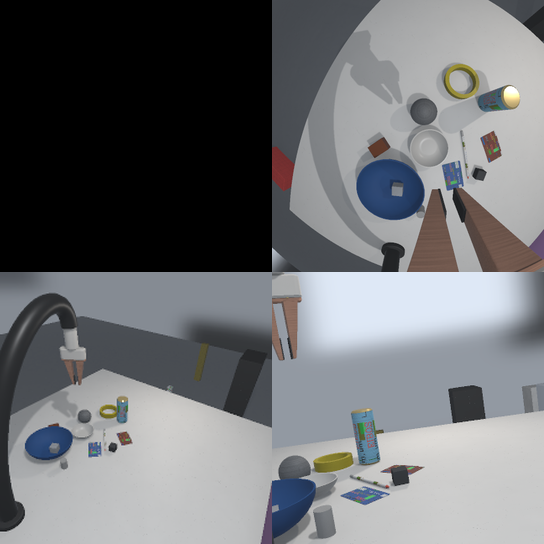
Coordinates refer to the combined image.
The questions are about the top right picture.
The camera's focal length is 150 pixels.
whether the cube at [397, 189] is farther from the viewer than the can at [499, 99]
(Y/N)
Y
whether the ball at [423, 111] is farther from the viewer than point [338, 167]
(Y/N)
N
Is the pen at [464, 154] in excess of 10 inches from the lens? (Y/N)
Y
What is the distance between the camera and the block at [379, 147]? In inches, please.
approx. 14.6 inches
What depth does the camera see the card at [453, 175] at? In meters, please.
approx. 0.402 meters
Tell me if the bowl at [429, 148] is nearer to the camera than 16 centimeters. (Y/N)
N
